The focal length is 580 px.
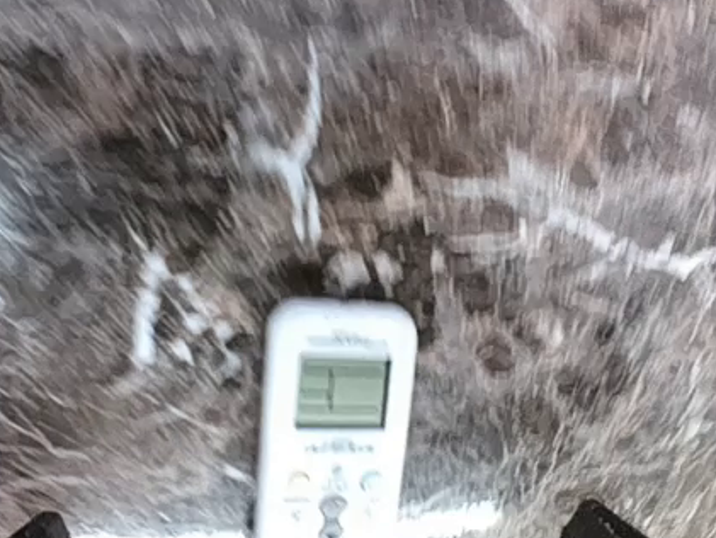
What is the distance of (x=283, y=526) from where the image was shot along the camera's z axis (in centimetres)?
17.8

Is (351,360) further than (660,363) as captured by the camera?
No

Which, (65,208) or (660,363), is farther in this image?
(660,363)

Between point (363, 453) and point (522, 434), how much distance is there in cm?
7.3

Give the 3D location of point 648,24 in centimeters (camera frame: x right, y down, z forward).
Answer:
(13.6, -10.9, 22.9)

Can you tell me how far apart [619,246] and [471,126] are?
83mm

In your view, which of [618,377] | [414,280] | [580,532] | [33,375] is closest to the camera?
[580,532]

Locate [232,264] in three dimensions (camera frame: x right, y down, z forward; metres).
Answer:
(-0.041, -0.001, 0.186)

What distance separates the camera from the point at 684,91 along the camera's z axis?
23.6cm

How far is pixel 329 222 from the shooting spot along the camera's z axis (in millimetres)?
194

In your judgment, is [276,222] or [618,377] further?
[618,377]

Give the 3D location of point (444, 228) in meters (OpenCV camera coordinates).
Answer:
(0.031, -0.014, 0.205)

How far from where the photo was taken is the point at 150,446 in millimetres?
182

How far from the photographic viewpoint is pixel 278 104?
0.614 feet

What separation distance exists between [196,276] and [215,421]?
1.93 inches

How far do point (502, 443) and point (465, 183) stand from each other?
0.101 metres

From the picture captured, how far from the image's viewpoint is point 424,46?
0.200m

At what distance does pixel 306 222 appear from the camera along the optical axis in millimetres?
192

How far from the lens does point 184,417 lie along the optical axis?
0.605ft

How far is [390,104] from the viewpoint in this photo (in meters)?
0.198

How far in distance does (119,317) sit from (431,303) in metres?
0.106

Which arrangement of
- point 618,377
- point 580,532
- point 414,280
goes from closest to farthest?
point 580,532 → point 414,280 → point 618,377

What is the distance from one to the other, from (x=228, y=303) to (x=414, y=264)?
6.5 cm
